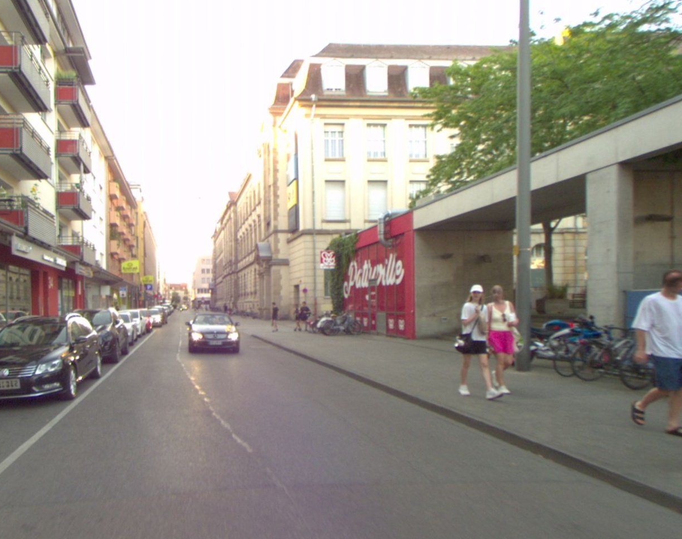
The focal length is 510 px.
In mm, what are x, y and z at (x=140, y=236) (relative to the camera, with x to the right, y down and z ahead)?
(-29276, -4904, 70298)

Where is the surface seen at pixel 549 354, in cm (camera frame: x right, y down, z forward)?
(420, 188, 1217)

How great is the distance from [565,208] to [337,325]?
34.4ft

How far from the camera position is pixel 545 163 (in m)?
14.1

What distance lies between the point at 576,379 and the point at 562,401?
3.91 ft

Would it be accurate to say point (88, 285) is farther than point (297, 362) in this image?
Yes

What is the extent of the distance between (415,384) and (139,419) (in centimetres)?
561

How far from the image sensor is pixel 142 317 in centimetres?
2612

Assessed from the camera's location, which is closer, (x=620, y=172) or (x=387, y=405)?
(x=387, y=405)

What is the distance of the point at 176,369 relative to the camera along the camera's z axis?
12.6m

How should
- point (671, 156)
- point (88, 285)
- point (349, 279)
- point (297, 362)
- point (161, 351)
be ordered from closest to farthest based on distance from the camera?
point (671, 156) → point (297, 362) → point (161, 351) → point (349, 279) → point (88, 285)

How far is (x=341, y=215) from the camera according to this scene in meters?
42.1

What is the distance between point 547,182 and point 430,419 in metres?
8.19

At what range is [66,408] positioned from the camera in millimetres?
7698

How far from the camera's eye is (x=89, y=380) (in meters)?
10.1

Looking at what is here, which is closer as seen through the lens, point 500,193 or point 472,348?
point 472,348

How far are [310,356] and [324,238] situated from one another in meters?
25.8

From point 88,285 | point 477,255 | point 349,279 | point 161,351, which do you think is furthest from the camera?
point 88,285

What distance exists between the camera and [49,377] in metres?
7.25

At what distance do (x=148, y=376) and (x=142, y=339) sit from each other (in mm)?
14082

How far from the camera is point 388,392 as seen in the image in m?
9.64

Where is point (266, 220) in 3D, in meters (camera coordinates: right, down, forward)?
(-7.63, -4.77, 50.46)

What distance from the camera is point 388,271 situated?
2325 centimetres
